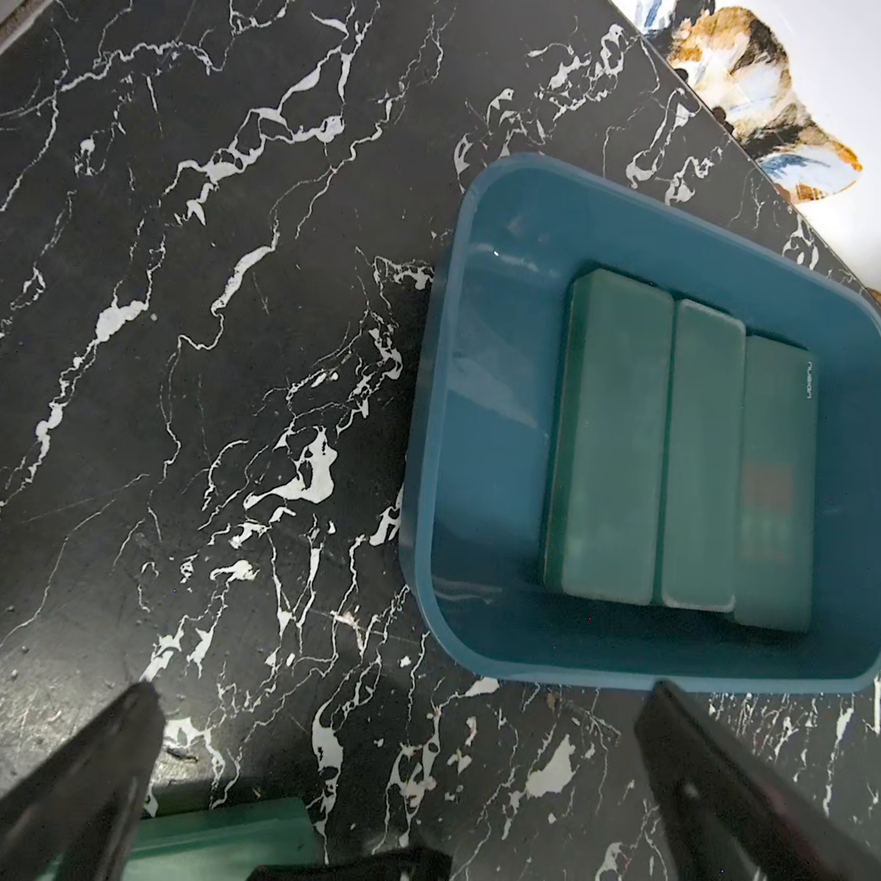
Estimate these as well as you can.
Operator: Where do I need to move, side to side and up and down, to be pointing at the blue tub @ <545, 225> in cm? Answer in a sentence.
Robot: To aim the arm at the blue tub, jog it 8.4 cm right and 5.7 cm up.
Operator: Side of the green case @ <608, 435> with respect to the end effector: left or right? Answer in a sentence.
Robot: From the hand's current position, the green case @ <608, 435> is to the right.
